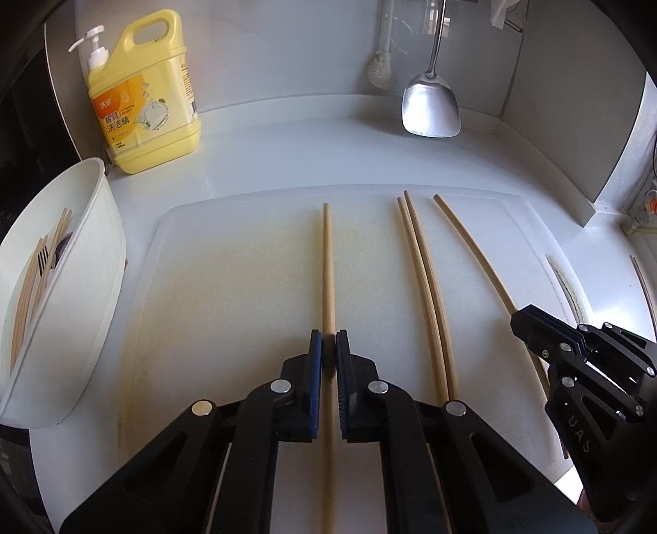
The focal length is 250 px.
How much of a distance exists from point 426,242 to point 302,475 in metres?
0.166

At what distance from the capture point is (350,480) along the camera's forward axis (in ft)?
0.294

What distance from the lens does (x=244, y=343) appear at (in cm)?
12.9

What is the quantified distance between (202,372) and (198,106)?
1.206ft

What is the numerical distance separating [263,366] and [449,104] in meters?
0.374

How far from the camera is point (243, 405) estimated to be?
0.066 m

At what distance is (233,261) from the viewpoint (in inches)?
6.28

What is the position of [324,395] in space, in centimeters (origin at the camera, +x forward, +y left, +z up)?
(11.1, 0.2, -5.8)

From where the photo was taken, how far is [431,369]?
0.122 meters

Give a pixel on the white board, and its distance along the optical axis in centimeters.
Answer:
(230, 287), 14.9 centimeters

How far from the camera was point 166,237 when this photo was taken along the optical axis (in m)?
0.174

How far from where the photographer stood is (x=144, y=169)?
26.0 centimetres

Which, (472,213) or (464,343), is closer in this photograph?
(464,343)

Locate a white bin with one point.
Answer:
[82,279]

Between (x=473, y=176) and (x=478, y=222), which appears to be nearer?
(x=478, y=222)

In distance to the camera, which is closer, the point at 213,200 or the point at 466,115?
the point at 213,200

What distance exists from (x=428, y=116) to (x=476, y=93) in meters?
0.179

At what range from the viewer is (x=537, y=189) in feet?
0.862

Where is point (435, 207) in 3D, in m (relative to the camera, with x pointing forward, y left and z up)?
(0.196, -0.091, 0.058)
